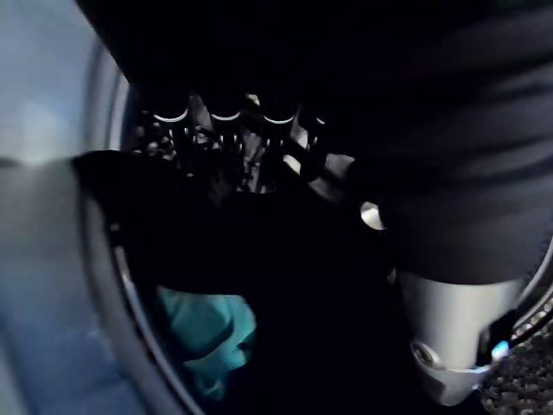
Identify the one closer to the camera: point x=409, y=221 or point x=161, y=284.
Answer:
Point x=409, y=221 is in front.
what is distance of point x=501, y=281 to the camera
Report lengths in cm.
Answer:
7.2 centimetres.
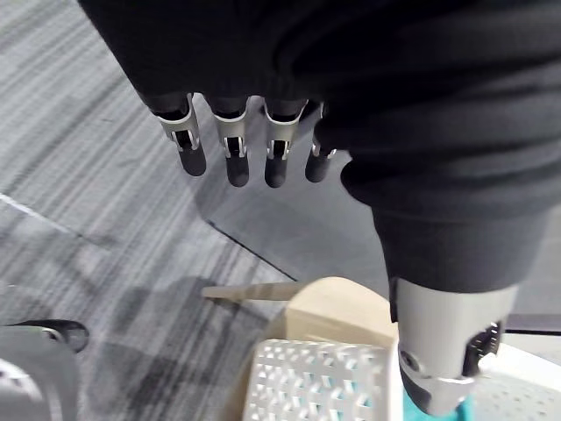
Identify the one closer to the camera: point x=62, y=322 or point x=187, y=121.
Answer:
Point x=187, y=121 is in front.
what is distance of point x=227, y=70 to the camera
Report lengths in cm.
Answer:
6.6 centimetres.
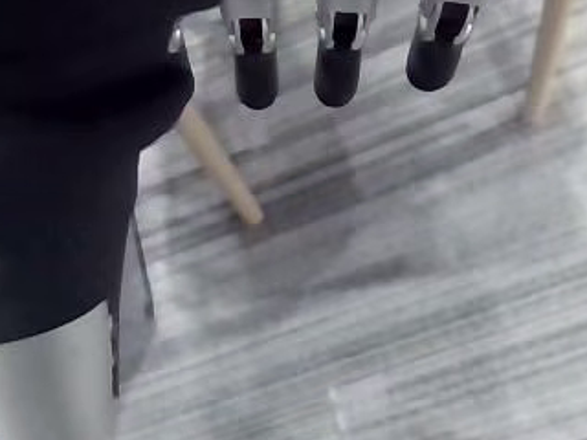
Identify the one closer to the camera: point x=226, y=321 or point x=219, y=173.
Answer:
Point x=219, y=173 is in front.
what is distance of point x=578, y=37 to the camera
Report lengths in cm.
Answer:
62.9 centimetres.
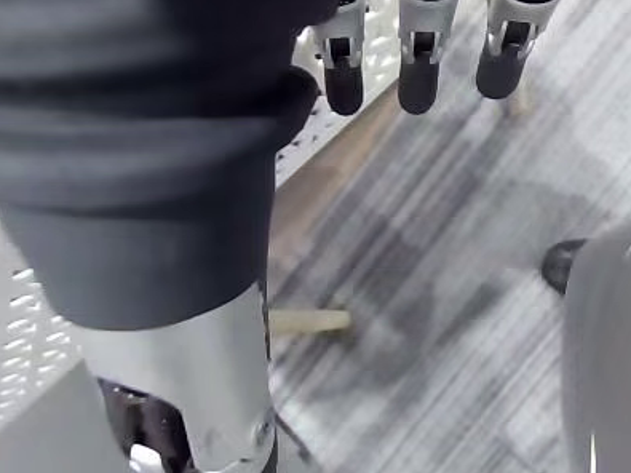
what is distance of point x=349, y=390 to the camera
Report lengths in cm.
Answer:
59.2 centimetres.
